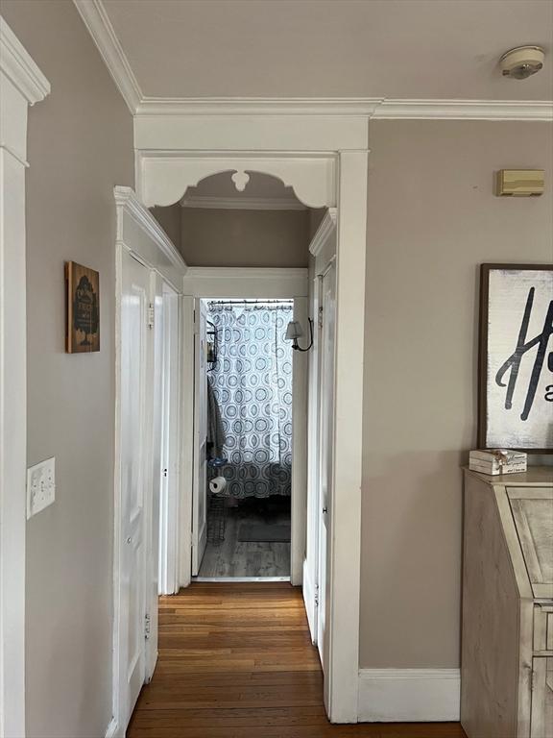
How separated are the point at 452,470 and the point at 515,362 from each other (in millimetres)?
527

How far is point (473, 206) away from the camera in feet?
7.84

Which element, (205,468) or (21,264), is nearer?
(21,264)

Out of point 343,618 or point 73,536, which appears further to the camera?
point 343,618

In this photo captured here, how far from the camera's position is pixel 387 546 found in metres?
2.42

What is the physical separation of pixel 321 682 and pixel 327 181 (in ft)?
7.66

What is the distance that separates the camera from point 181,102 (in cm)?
229

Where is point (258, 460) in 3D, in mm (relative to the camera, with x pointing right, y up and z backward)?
(-185, -955, -5844)

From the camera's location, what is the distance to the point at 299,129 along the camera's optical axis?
7.66 feet

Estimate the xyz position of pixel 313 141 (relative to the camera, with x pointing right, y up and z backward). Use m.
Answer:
(0.15, 0.95, -2.34)

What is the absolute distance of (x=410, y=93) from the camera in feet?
7.34

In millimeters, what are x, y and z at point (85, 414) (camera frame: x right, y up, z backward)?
(-585, -140, -1722)

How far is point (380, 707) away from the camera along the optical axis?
2.40 m

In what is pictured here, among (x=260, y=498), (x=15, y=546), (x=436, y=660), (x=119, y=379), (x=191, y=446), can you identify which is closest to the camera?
(x=15, y=546)

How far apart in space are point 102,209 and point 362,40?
102 centimetres

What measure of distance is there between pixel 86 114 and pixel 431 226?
1.42 metres

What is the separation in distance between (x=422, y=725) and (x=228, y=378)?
12.8ft

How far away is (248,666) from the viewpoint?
2850 millimetres

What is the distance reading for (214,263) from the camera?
3889 millimetres

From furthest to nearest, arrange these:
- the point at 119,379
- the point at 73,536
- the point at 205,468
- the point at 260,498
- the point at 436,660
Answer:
the point at 260,498, the point at 205,468, the point at 436,660, the point at 119,379, the point at 73,536

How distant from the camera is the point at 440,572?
2426 mm

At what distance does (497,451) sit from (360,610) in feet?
2.96

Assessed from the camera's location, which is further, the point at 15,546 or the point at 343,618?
the point at 343,618
